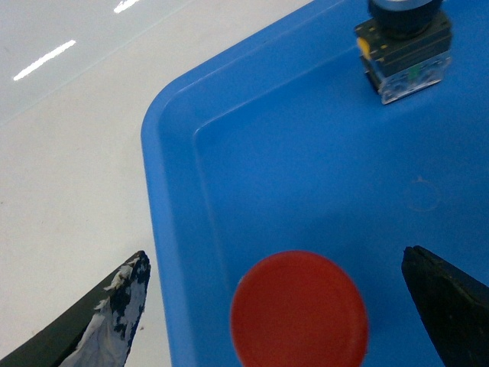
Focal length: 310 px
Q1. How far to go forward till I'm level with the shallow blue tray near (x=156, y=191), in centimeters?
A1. 7

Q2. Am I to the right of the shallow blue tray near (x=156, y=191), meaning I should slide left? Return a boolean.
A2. True

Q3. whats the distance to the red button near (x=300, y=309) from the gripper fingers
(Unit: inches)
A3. 1

